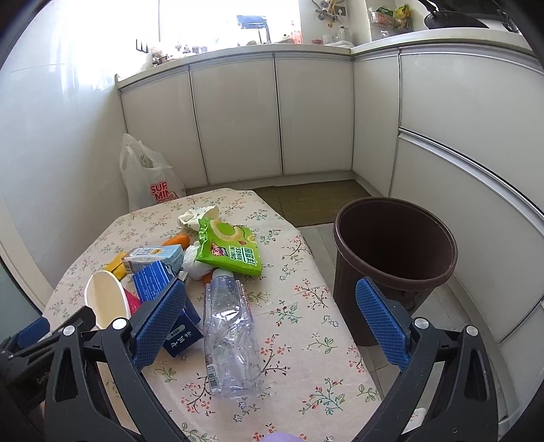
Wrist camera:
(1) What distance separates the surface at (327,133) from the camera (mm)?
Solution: about 1011 mm
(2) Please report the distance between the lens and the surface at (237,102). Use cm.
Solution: about 87.7 cm
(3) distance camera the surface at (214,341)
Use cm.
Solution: about 19.6 cm
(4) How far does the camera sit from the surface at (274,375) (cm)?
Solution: about 19.5 cm
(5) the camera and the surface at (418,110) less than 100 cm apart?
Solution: yes
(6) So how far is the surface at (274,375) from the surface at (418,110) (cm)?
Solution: about 78.6 cm
